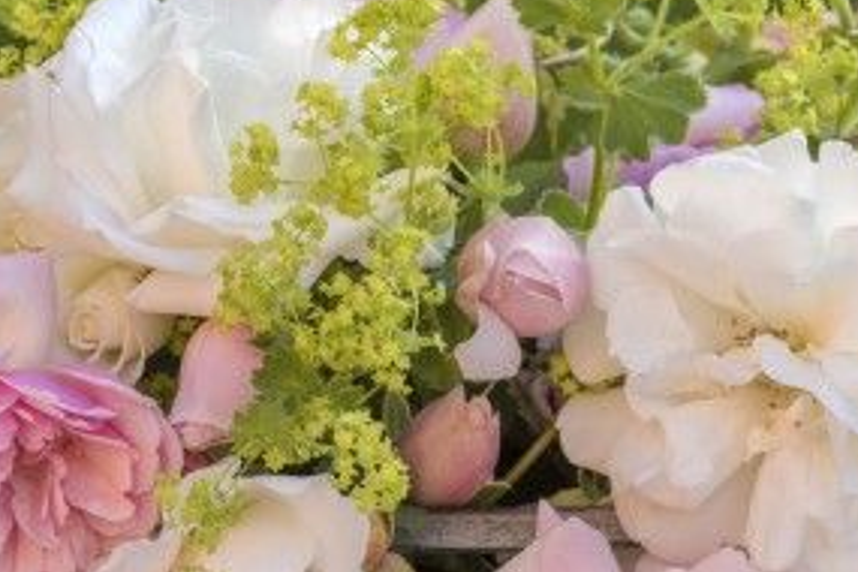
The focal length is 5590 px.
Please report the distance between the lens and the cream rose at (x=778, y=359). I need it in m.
1.453m
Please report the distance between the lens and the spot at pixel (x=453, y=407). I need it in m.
1.485m
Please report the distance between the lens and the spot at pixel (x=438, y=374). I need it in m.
1.494m
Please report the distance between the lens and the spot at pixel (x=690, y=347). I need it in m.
1.467m
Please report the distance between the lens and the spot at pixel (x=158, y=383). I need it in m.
1.516m
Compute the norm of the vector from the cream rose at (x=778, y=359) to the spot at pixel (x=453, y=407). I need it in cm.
9.1cm
